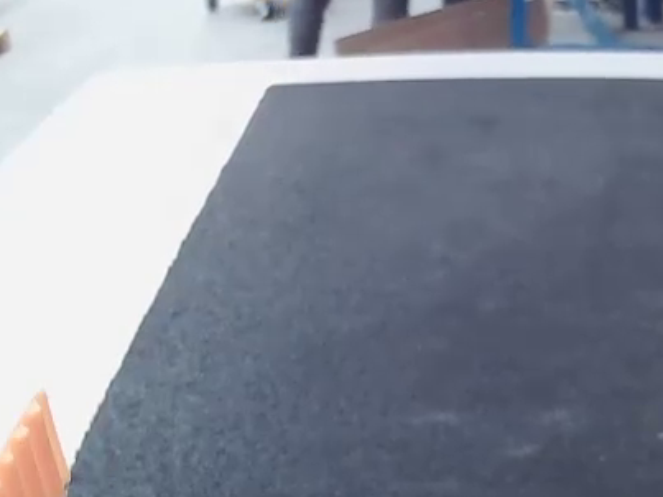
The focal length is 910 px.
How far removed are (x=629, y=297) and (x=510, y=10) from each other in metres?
2.615

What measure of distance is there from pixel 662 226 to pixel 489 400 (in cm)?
23.9

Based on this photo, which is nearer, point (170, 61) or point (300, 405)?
point (300, 405)

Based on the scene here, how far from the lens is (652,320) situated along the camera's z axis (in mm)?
497

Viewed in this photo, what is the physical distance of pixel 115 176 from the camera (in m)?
0.778

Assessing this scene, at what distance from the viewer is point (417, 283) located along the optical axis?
558mm

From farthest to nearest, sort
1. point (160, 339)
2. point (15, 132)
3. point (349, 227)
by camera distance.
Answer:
point (15, 132), point (349, 227), point (160, 339)

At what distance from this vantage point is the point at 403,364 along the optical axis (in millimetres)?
481

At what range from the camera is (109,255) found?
64.0 cm

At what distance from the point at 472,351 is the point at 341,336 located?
0.075m

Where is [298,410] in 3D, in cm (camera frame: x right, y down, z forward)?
(-1.7, 8.1, 45.3)

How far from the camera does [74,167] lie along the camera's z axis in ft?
2.671

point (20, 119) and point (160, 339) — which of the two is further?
point (20, 119)

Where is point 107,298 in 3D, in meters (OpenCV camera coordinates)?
(-0.149, 0.032, 0.582)

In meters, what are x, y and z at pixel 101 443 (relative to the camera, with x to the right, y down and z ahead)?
(-0.118, 0.098, 0.437)

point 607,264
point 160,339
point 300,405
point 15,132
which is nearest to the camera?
point 300,405

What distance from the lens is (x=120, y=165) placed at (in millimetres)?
803

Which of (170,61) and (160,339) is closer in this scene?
(160,339)

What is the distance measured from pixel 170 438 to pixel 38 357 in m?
0.133

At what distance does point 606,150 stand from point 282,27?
3.873m

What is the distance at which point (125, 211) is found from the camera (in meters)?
0.706

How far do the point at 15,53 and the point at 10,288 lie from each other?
14.456 ft

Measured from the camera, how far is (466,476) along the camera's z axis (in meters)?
0.396
